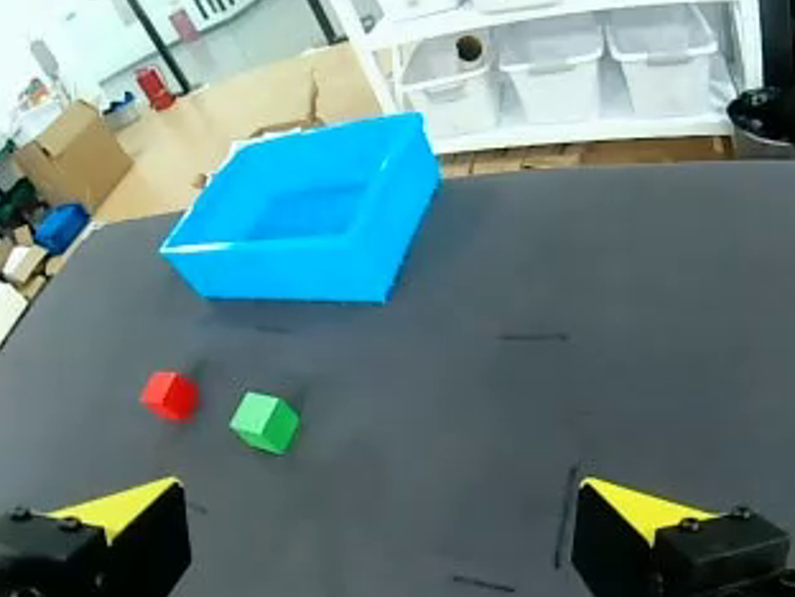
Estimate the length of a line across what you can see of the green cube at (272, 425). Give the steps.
True span ~ 4.4 cm
Edges: (237, 408), (294, 436)
Span in the image = sqrt((294 - 237)**2 + (436 - 408)**2) = 64 px
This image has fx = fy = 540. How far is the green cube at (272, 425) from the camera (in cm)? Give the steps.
Distance from the camera = focal length * true span / span in the image = 540 * 4.4 / 64 = 37.1 cm
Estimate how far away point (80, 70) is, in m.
3.81
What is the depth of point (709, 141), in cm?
139.7
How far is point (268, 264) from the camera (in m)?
0.42
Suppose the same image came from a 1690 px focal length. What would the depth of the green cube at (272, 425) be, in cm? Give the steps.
Distance from the camera = focal length * true span / span in the image = 1690 * 4.4 / 64 = 116.2 cm
